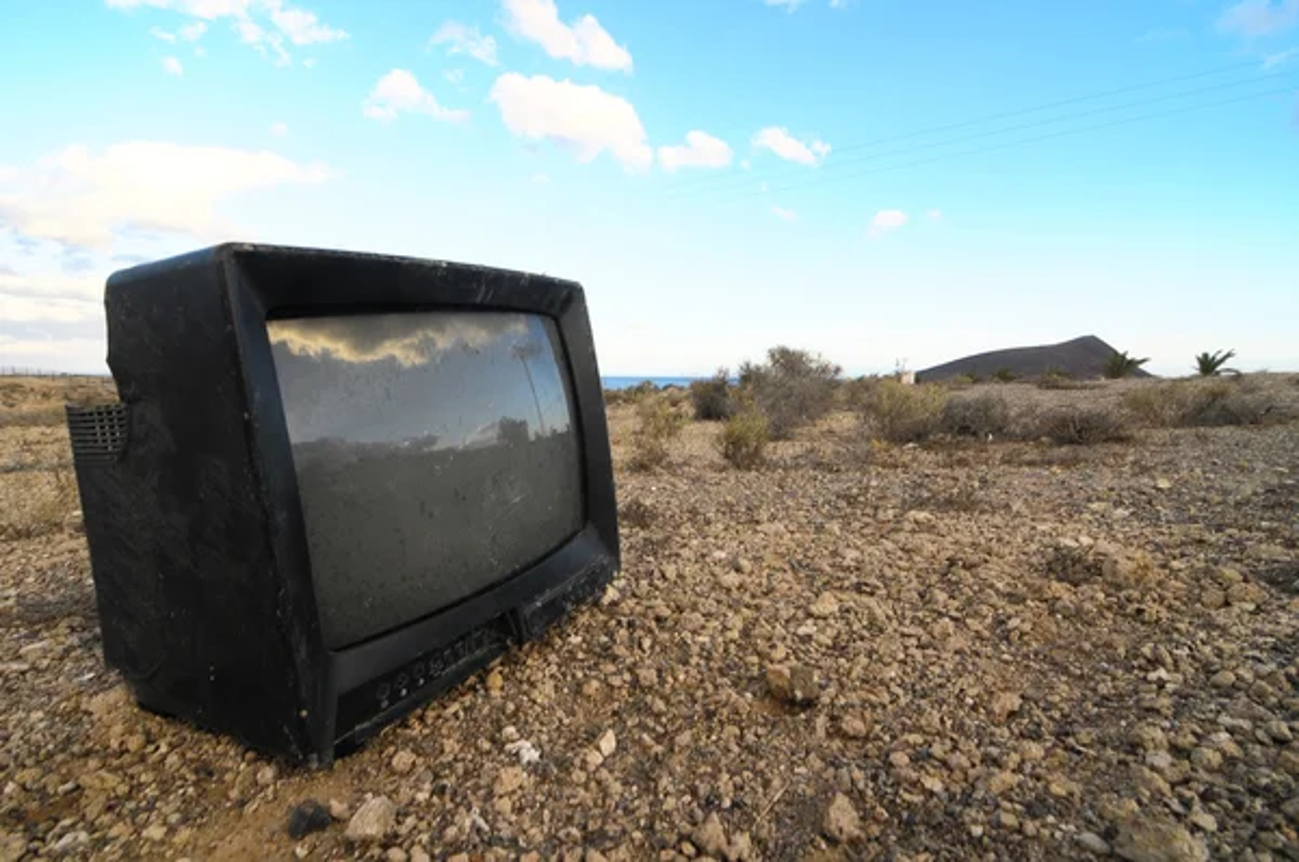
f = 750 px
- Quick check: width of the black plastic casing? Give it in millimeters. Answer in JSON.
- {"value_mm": 477}
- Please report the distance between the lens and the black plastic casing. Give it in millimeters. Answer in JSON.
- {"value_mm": 637}
